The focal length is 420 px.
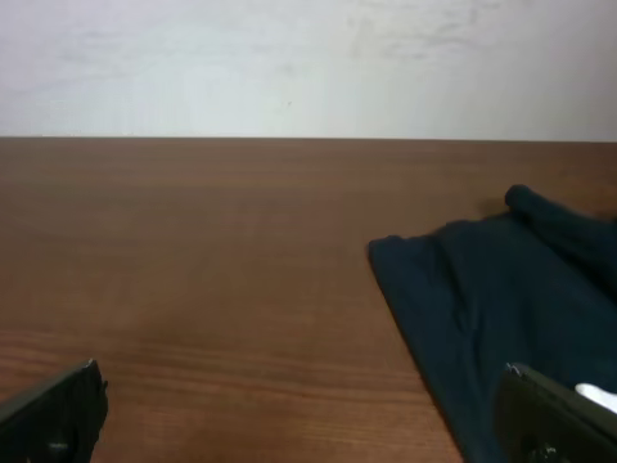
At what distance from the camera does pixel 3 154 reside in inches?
23.42

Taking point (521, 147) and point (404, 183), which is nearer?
point (404, 183)

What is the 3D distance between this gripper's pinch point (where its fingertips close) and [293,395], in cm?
19.5

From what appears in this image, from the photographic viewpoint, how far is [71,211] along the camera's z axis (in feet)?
1.53

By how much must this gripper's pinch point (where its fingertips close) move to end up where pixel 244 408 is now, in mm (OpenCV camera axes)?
(-39, 80, 174)

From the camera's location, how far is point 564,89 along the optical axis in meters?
0.55

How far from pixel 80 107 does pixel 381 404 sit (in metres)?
0.60

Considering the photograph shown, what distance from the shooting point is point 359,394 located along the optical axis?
0.28m

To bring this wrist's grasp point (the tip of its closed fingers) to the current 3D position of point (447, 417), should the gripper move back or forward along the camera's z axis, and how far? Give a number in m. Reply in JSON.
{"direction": "forward", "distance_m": 0.164}

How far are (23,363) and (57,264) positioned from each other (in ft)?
0.39

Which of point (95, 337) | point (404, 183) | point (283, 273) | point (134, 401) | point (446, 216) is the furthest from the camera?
point (404, 183)

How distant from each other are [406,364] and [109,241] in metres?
0.31

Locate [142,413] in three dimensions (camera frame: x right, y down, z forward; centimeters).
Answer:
(-10.8, 11.8, 26.6)

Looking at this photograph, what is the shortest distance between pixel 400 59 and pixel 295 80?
142 millimetres

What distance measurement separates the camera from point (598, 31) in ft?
1.68

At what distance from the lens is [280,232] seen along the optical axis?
0.43 m

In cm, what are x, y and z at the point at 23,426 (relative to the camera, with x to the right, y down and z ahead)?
(-4.6, 3.2, 6.6)

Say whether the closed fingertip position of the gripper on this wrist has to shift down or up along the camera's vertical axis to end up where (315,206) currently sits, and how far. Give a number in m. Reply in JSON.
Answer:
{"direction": "up", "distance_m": 0.062}

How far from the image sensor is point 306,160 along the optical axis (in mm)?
561

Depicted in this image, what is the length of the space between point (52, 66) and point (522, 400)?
0.70 meters

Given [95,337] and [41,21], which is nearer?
[95,337]

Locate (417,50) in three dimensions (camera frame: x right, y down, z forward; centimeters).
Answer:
(14.0, -23.3, 53.8)

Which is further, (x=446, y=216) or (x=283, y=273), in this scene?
(x=446, y=216)

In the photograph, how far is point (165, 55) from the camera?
0.56 metres

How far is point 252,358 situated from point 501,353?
177 mm

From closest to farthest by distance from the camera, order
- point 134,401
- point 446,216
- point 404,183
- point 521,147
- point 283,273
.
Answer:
point 134,401 → point 283,273 → point 446,216 → point 404,183 → point 521,147

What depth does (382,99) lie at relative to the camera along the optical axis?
577 millimetres
